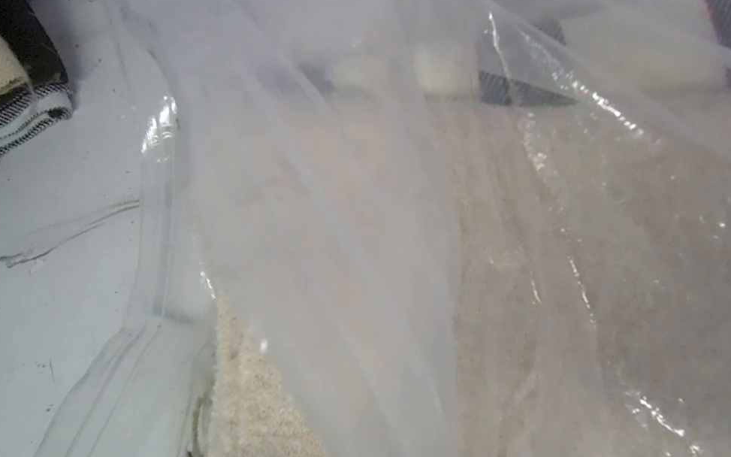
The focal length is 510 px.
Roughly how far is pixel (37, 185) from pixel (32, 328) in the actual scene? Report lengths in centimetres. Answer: 8.4
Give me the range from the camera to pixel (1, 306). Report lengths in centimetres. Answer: 32.7
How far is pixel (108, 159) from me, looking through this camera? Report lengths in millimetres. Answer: 336
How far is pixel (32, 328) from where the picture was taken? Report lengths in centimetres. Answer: 31.8
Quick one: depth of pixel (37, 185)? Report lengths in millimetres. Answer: 343
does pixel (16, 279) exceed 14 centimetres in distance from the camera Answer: Yes.
